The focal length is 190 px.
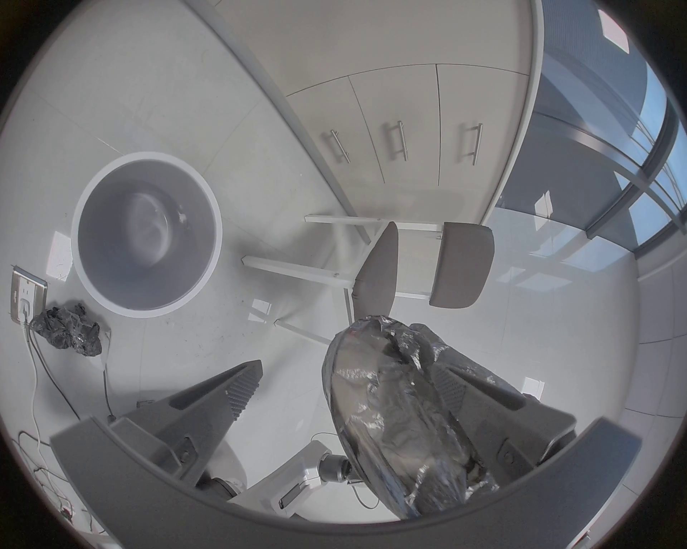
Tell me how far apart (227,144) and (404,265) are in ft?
4.309

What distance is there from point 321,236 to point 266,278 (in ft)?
1.378

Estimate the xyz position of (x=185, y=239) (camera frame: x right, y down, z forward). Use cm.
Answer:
(-32.7, -7.5, 31.0)

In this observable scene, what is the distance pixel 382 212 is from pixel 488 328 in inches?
42.38

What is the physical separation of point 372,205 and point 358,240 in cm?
53.9

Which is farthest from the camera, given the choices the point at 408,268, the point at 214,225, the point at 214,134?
the point at 408,268

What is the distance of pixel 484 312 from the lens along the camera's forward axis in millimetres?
1097

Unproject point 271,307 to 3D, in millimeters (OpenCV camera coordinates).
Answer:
(-294, 135, 731)

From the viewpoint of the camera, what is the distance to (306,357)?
106.3cm

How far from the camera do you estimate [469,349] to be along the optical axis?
1.059 m

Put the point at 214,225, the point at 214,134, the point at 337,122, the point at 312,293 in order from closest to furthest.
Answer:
the point at 214,225
the point at 214,134
the point at 337,122
the point at 312,293

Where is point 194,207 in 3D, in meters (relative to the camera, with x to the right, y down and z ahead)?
(-0.260, -0.119, 0.261)

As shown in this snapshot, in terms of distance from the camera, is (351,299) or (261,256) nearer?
(351,299)

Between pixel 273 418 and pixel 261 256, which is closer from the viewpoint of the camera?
pixel 261 256

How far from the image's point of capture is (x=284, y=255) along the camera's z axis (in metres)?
0.767

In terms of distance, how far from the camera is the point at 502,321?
1025mm

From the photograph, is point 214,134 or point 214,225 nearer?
point 214,225

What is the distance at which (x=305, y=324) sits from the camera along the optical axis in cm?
99.0

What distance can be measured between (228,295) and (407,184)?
2.589ft

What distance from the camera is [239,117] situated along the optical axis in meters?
0.422

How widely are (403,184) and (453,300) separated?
1.737ft

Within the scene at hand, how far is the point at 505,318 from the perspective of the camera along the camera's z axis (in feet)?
3.355

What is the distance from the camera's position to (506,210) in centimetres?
119.9
